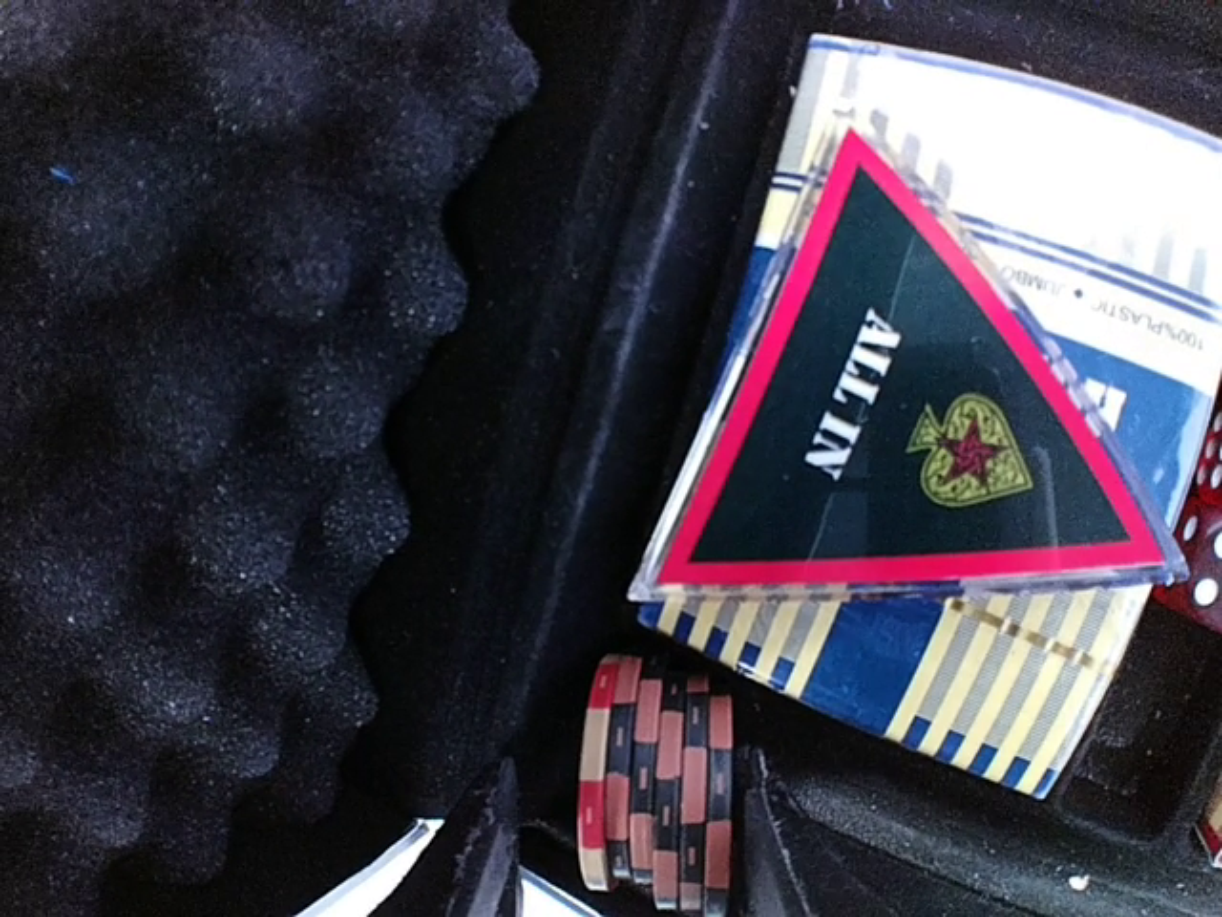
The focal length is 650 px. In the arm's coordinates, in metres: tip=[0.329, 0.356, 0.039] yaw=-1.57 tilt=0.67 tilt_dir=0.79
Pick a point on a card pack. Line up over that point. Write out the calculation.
Card pack: at (955, 669)
Spot straight below the gripper: (623, 788)
Gap right in the image ~ 0.048 m
Gap up in the image ~ 0.025 m
Image right, in the arm's axes = (cos(yaw), sin(yaw)) = (cos(-1.57), sin(-1.57)) = (0.001, -1.000)
Image up, in the arm's axes = (-sin(yaw), cos(yaw)) = (1.000, 0.001)
Move = gap right * image right + gap up * image up = 0.048 * (0.001, -1.000) + 0.025 * (1.000, 0.001) = (0.025, -0.048) m
New position = tip + move = (0.329, 0.356) + (0.025, -0.048) = (0.354, 0.308) m
Length of the move = sqrt(0.025**2 + (-0.048)**2) = 0.054 m
Lined up before moving (within 0.02 m)? 0.054 >= 0.02, so no
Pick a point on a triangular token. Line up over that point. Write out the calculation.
Triangular token: at (898, 430)
Spot straight below the gripper: (623, 788)
Gap right in the image ~ 0.040 m
Gap up in the image ~ 0.055 m
Image right, in the arm's axes = (cos(yaw), sin(yaw)) = (cos(-1.57), sin(-1.57)) = (0.001, -1.000)
Image up, in the arm's axes = (-sin(yaw), cos(yaw)) = (1.000, 0.001)
Move = gap right * image right + gap up * image up = 0.040 * (0.001, -1.000) + 0.055 * (1.000, 0.001) = (0.055, -0.040) m
New position = tip + move = (0.329, 0.356) + (0.055, -0.040) = (0.384, 0.316) m
Length of the move = sqrt(0.055**2 + (-0.040)**2) = 0.068 m
Lined up before moving (within 0.02 m)? 0.068 >= 0.02, so no
